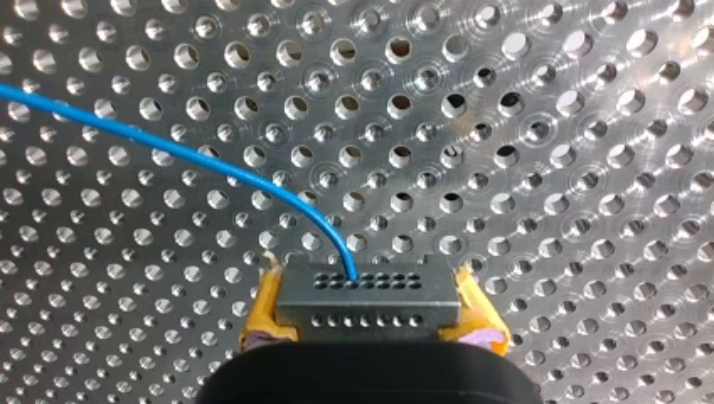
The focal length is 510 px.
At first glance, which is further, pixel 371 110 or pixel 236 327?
pixel 236 327

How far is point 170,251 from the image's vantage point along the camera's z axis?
24.4 cm

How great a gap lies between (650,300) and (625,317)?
1.3cm

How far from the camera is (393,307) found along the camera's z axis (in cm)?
12.0

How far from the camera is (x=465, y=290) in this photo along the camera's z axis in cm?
13.1

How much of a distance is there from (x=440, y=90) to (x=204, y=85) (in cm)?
9.1

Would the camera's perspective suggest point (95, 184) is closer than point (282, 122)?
No

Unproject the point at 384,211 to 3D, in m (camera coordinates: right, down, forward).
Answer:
(0.011, -0.002, 0.213)

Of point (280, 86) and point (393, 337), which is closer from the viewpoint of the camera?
point (393, 337)

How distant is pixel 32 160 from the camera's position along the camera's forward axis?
0.744 ft

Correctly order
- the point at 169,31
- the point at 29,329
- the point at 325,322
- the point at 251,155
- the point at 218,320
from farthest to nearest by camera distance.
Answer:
the point at 29,329
the point at 218,320
the point at 251,155
the point at 169,31
the point at 325,322

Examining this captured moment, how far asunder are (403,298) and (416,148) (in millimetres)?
90

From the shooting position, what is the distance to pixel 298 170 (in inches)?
8.24

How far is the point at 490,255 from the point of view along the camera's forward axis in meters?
0.215

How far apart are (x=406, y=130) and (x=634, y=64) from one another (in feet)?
0.263

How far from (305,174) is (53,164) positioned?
0.375 ft

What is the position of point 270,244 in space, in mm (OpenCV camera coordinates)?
(-40, 13, 230)

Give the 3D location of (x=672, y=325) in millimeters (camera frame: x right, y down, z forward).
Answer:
(135, 47, 219)

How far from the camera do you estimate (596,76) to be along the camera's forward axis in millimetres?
176

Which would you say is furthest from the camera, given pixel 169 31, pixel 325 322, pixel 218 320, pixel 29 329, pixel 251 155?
pixel 29 329

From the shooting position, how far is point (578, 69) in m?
0.176

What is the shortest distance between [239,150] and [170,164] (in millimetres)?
33

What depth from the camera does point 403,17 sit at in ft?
0.577
